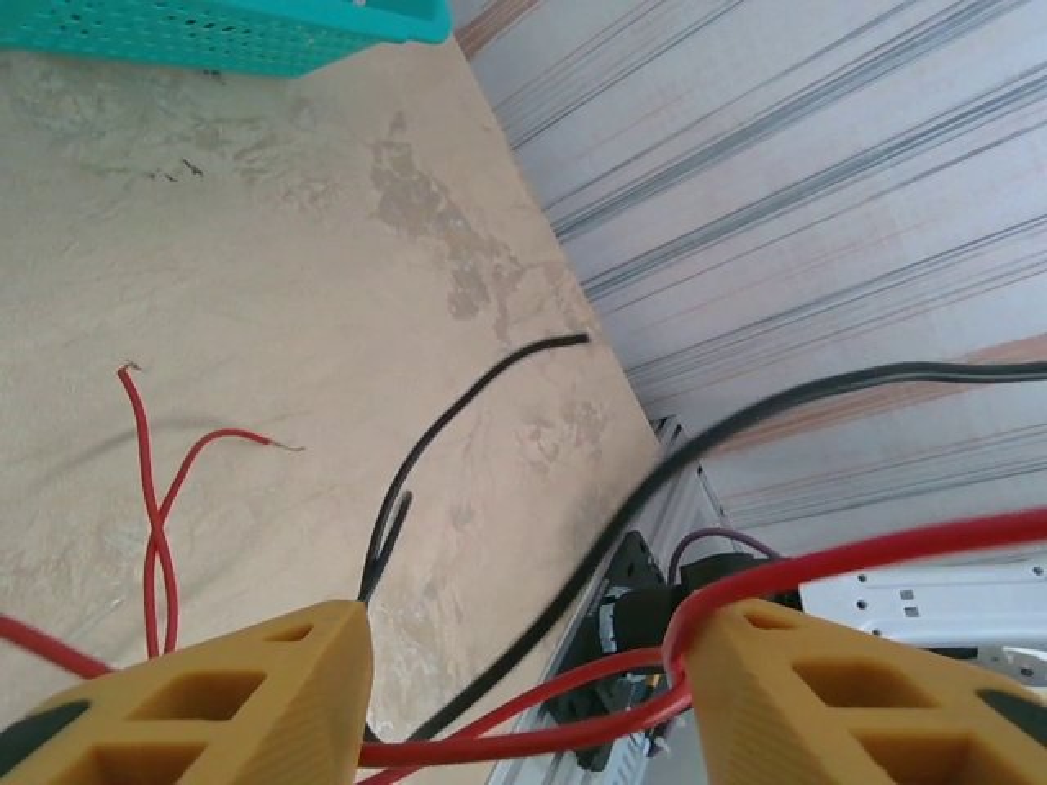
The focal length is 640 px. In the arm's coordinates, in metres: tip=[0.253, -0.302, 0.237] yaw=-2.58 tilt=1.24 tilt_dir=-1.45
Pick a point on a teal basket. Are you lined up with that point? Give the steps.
Teal basket: at (249, 36)
Where the gripper would land, going straight down: (6, 713)
Gap right in the picture ≈ -0.028 m, after correcting for the viewing angle (in raw pixels, the point is right of the landing spot)
Gap up in the picture ≈ 0.297 m
Picture right, in the arm's axes = (cos(yaw), sin(yaw)) = (cos(-2.58), sin(-2.58)) = (-0.846, -0.533)
Picture up, in the arm's axes = (-sin(yaw), cos(yaw)) = (0.533, -0.846)
Move = gap right × picture right + gap up × picture up = -0.028 × (-0.846, -0.533) + 0.297 × (0.533, -0.846) = (0.182, -0.236) m
Target = tip + move = (0.253, -0.302) + (0.182, -0.236) = (0.435, -0.538) m
Distance to move = √(0.182² + (-0.236)²) = 0.298 m
Lined up (within 0.02 m)? 0.298 ≥ 0.02, so no
